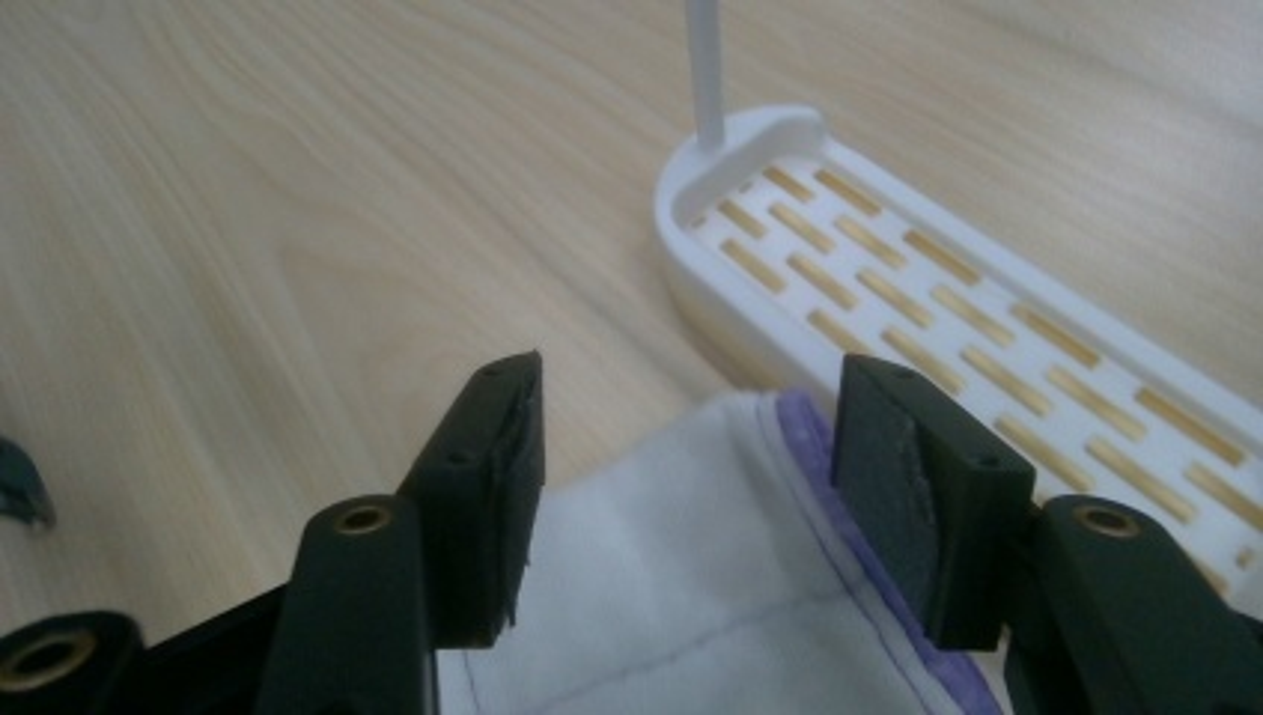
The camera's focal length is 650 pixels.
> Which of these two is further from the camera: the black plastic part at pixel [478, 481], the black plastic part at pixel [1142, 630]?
the black plastic part at pixel [478, 481]
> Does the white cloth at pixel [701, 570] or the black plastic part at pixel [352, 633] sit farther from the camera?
the white cloth
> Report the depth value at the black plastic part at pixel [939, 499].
9.1cm
